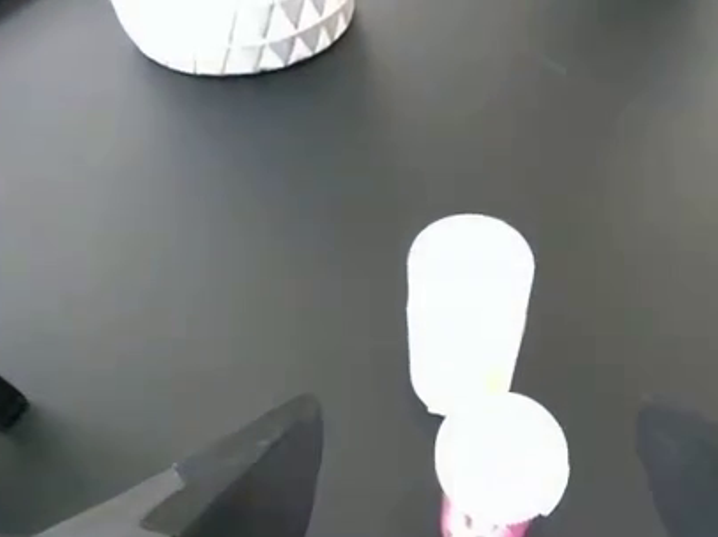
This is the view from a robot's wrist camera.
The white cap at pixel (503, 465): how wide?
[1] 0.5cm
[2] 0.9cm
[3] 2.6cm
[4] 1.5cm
3
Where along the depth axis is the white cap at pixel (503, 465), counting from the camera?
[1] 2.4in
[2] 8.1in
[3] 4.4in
3
